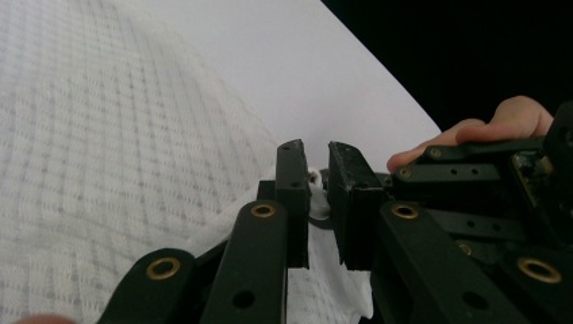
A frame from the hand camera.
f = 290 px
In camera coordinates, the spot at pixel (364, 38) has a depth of 368 mm.
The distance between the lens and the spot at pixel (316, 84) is 270 mm.
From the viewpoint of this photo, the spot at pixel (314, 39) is 304 mm away.
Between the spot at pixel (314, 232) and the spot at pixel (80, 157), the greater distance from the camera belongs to the spot at pixel (314, 232).
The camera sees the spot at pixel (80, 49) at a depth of 163 mm.
